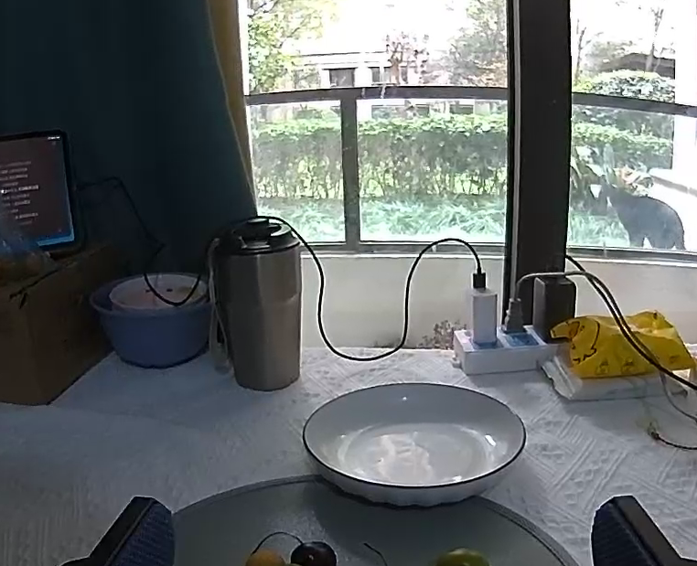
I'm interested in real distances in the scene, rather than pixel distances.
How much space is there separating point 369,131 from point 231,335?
65.25 inches

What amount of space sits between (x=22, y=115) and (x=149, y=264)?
28.6 cm

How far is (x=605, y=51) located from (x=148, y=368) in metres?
2.14

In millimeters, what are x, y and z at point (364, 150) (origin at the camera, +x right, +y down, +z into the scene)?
(58, -509, 2118)

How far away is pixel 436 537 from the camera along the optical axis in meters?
0.35

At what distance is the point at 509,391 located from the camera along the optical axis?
55.5 centimetres

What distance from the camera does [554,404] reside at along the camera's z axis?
521 mm

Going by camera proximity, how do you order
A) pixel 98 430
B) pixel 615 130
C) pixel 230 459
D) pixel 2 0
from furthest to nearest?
1. pixel 615 130
2. pixel 2 0
3. pixel 98 430
4. pixel 230 459

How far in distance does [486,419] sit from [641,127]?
201.9cm

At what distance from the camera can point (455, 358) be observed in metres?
0.64

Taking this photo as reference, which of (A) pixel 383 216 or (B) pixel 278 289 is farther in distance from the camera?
(A) pixel 383 216

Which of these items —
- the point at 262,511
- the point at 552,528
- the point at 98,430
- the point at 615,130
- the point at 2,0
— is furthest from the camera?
the point at 615,130

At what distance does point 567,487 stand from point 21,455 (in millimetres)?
483

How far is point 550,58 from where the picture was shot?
0.63 m

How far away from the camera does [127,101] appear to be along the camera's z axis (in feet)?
2.21

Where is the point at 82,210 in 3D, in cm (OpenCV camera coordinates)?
(-36.4, -10.6, 71.1)

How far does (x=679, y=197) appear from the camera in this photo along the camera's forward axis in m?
2.04

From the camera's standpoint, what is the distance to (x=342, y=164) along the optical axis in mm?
2151

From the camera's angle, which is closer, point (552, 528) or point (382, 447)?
point (552, 528)

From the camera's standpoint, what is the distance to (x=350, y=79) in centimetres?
196.1

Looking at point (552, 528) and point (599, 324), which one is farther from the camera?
point (599, 324)

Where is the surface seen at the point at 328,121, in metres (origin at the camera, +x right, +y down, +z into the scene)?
(-0.079, -0.625, 2.110)

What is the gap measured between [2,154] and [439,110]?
167.3 centimetres
